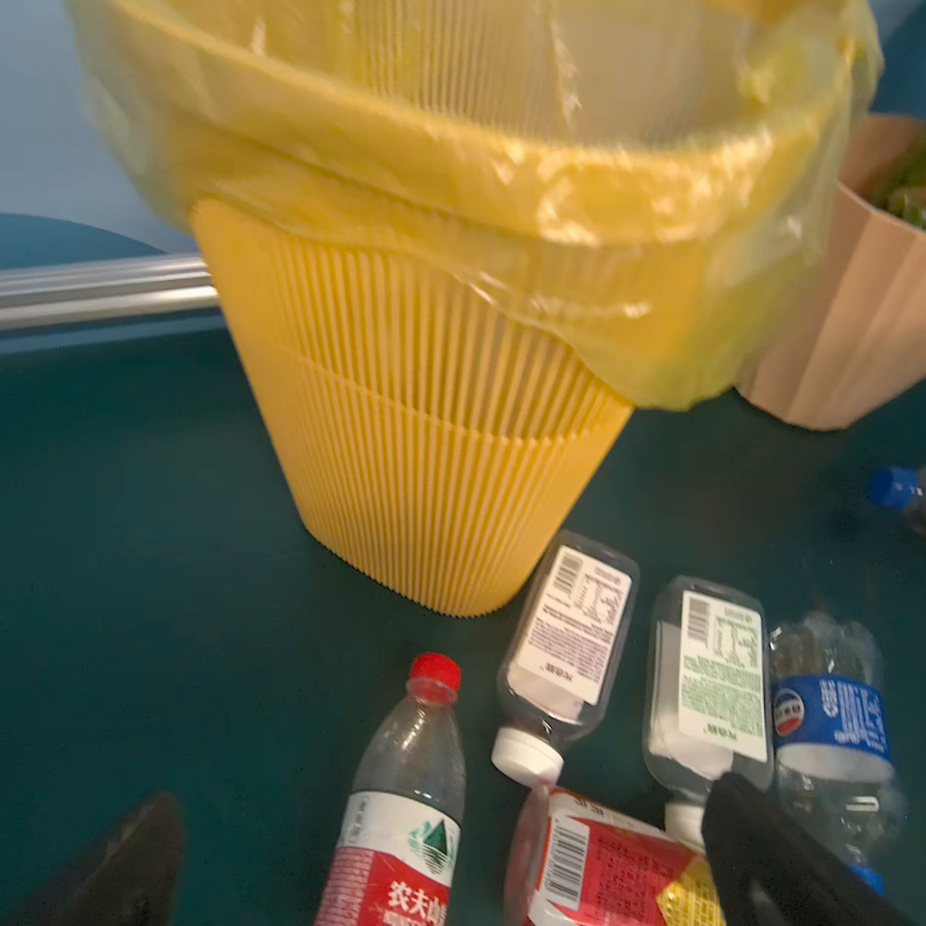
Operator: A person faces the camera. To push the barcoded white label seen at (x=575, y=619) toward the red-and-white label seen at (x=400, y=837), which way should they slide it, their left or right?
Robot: Right.
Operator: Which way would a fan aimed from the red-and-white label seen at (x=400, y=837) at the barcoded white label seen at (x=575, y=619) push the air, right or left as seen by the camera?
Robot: Right.
